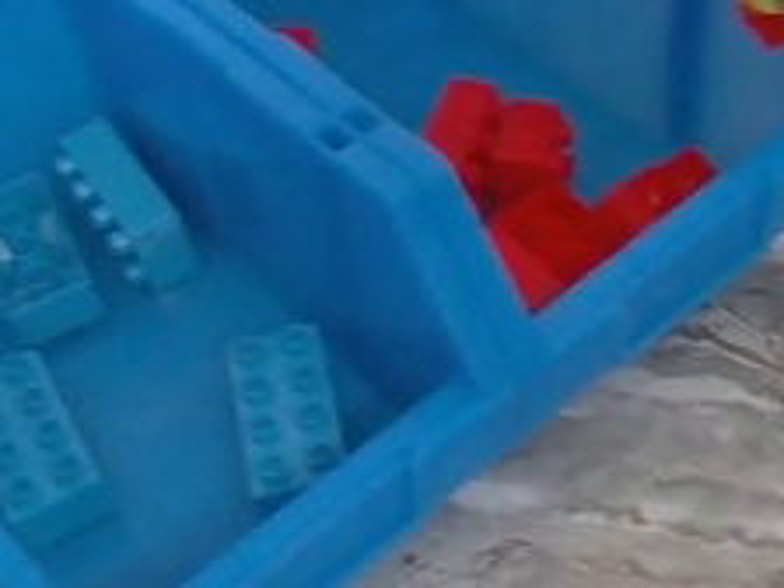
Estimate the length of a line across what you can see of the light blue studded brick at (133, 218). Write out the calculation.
Actual size: about 7.0 cm
Edges: (73, 134), (179, 283)
Apparent size = sqrt((179 - 73)^2 + (283 - 134)^2) = 183 px
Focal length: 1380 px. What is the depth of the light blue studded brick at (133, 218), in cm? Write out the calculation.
Depth = focal length * actual size / apparent size = 1380 * 7.0 / 183 = 52.8 cm
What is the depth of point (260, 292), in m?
0.496
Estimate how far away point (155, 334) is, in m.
0.495
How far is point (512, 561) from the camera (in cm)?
43.6
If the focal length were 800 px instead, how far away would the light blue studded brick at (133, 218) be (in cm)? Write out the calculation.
Depth = focal length * actual size / apparent size = 800 * 7.0 / 183 = 30.6 cm
